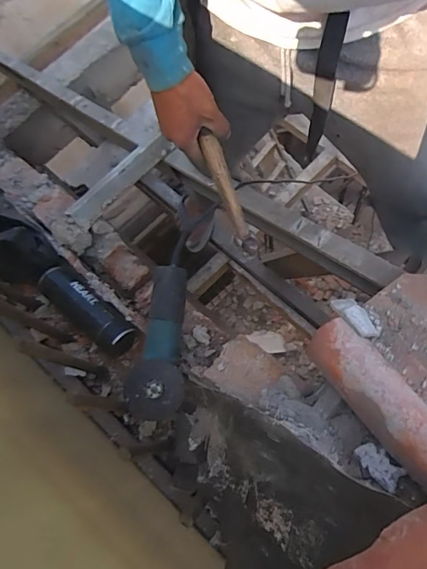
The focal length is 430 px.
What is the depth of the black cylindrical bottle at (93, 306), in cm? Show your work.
Edges: (45, 270), (129, 349)
Real size ~ 23.0 cm
Apparent size = sqrt((129 - 45)**2 + (349 - 270)**2) = 115 px
Depth = focal length * real size / apparent size = 430 * 23.0 / 115 = 86.0 cm
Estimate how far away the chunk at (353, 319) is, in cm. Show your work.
Edges: (337, 299), (378, 336)
Real size ~ 7.3 cm
Apparent size = sqrt((378 - 337)**2 + (336 - 299)**2) = 55 px
Depth = focal length * real size / apparent size = 430 * 7.3 / 55 = 57.1 cm
